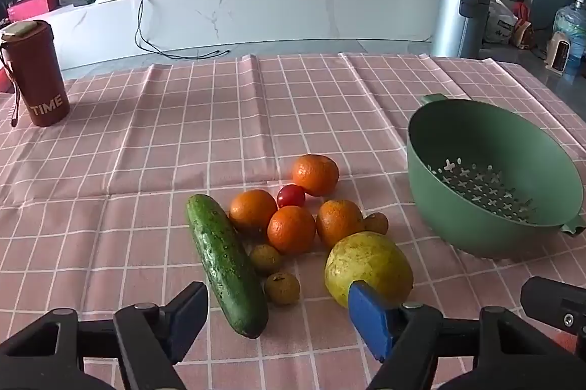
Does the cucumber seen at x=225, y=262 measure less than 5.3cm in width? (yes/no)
yes
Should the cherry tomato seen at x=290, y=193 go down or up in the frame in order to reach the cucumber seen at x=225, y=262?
down
